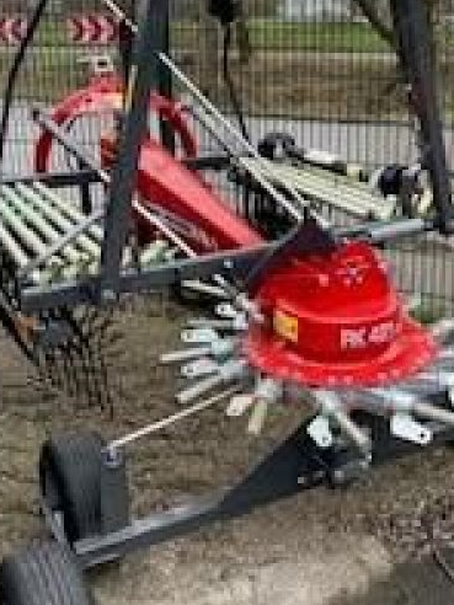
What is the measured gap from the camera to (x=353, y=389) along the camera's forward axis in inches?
99.0

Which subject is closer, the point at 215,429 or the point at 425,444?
the point at 425,444

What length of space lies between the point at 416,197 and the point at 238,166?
70cm

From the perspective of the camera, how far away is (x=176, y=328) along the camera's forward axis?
4318 millimetres

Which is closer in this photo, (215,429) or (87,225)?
(87,225)

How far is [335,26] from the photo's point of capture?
4.18 meters

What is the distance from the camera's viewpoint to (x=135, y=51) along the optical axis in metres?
2.27

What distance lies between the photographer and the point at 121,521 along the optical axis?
2517 mm

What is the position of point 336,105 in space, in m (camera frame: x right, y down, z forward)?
(0.48, -0.87, 4.39)

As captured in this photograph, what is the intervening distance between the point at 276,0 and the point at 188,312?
141 centimetres

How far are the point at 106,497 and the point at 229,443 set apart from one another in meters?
0.92

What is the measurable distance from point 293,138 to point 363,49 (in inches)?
19.5

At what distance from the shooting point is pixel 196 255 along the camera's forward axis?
112 inches

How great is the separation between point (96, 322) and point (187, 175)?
1.25 metres

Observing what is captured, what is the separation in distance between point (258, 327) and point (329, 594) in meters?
0.73

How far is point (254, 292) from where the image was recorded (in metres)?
2.72

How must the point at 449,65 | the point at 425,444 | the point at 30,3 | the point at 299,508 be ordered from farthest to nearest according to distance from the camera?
the point at 30,3 > the point at 449,65 > the point at 299,508 > the point at 425,444

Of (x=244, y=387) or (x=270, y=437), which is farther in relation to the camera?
(x=270, y=437)

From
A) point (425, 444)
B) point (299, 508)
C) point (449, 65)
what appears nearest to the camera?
point (425, 444)

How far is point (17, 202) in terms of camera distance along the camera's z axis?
3.24 m

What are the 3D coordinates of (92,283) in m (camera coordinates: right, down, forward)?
(-0.32, -0.05, 2.42)

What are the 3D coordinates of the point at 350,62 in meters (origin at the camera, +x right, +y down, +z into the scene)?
(0.53, -1.04, 4.29)

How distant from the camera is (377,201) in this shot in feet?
9.81
